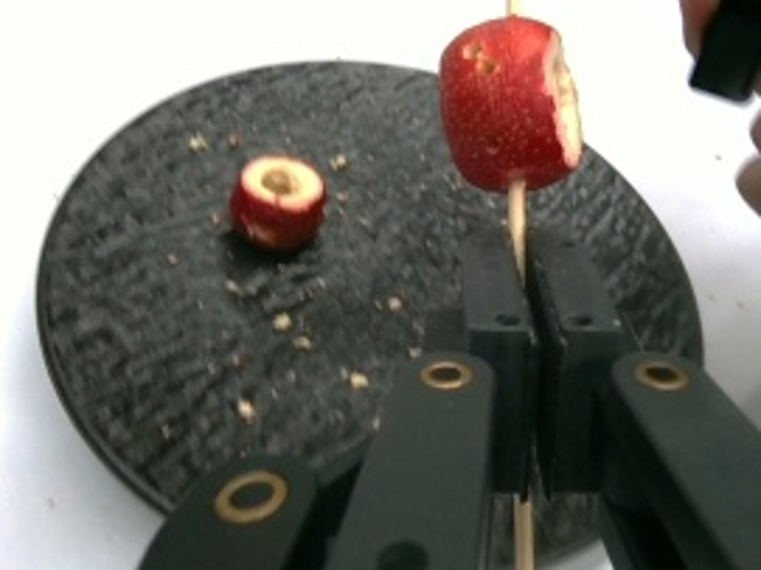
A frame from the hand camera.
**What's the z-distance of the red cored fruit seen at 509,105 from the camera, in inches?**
The camera sees the red cored fruit seen at 509,105 at a depth of 3 in.

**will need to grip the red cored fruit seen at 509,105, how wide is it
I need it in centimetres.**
The physical width of the red cored fruit seen at 509,105 comes out to 2 cm.

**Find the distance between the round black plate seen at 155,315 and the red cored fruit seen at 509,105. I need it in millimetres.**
The round black plate seen at 155,315 and the red cored fruit seen at 509,105 are 130 mm apart.

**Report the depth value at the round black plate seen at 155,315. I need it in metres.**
From where the picture was taken, the round black plate seen at 155,315 is about 0.17 m away.

